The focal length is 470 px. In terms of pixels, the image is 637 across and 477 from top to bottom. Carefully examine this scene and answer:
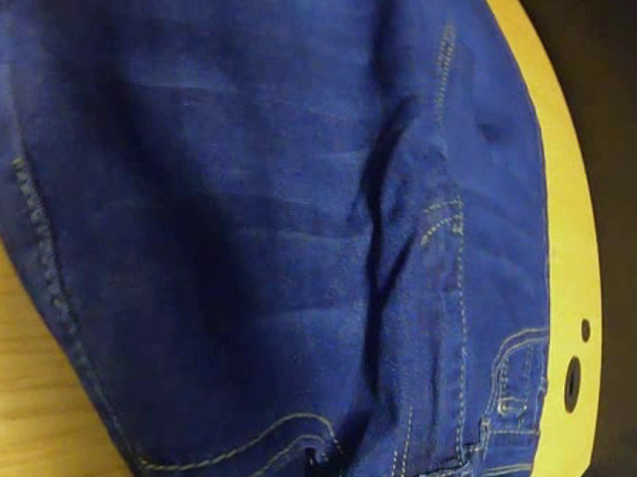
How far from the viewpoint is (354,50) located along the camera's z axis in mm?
162

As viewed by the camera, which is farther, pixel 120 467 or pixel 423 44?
pixel 423 44

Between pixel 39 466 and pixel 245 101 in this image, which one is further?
pixel 245 101

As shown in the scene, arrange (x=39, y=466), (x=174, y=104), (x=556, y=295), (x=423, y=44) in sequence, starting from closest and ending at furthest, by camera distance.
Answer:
(x=39, y=466), (x=174, y=104), (x=423, y=44), (x=556, y=295)

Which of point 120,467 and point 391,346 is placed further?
point 391,346

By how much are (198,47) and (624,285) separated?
506mm

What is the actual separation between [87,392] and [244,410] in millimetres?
40

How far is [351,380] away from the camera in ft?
0.43

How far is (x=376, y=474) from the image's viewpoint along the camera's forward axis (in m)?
0.13

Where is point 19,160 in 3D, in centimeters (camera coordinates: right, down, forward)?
(-6.7, -2.5, 8.9)

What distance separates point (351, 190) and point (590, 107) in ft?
1.58

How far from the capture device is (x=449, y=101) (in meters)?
0.19

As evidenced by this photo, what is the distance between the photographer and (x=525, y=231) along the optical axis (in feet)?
0.87

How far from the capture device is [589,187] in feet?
1.55

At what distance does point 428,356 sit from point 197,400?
0.09 m

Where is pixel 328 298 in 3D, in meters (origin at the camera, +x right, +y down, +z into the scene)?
(0.003, 0.019, 0.131)

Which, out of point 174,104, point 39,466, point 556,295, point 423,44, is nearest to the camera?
point 39,466

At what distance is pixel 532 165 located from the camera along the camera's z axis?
0.953 ft

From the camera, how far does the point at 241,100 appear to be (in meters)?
0.13

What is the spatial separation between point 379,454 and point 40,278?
11.5cm

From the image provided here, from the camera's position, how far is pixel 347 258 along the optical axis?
14.0cm

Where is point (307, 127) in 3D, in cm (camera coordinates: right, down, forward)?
(-0.3, -4.0, 14.2)
